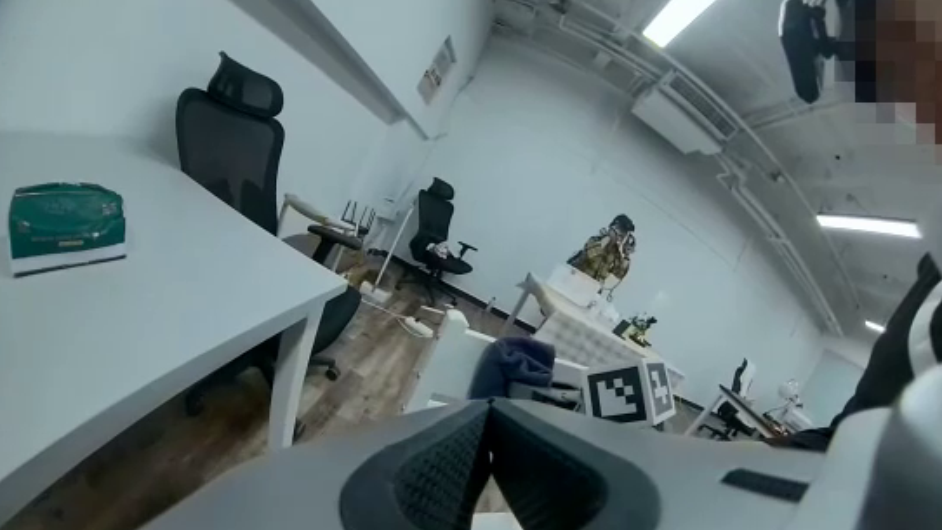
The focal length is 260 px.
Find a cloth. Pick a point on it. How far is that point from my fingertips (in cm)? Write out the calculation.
Where the fingertips would meet: at (505, 399), depth ~ 11.0 cm
Cloth: at (513, 360), depth ~ 33.9 cm
Ahead = object depth - fingertip depth = 33.9 - 11.0 = 22.9 cm
Right of the fingertips ~ 2.7 cm
Down from the fingertips ~ 5.6 cm
Distance = sqrt(ahead**2 + right**2 + down**2) = sqrt(22.9**2 + 2.7**2 + 5.6**2) = 23.7 cm
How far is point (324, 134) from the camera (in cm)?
134.1
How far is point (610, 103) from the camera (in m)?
2.50
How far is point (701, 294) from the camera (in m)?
2.92
